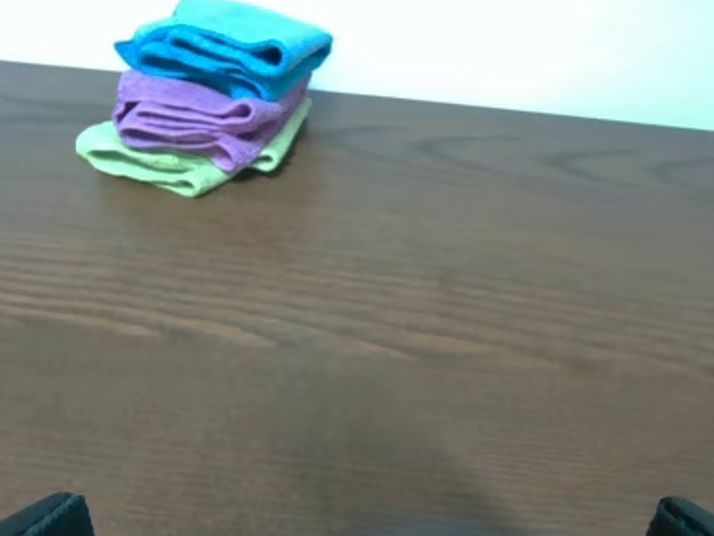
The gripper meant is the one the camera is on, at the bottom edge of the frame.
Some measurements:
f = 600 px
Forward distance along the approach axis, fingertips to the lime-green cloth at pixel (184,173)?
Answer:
35.1 cm
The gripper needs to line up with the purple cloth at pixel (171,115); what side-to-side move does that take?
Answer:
Left by 13.2 cm
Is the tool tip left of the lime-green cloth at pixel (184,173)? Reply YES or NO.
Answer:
NO
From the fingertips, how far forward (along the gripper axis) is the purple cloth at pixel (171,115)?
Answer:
35.7 cm
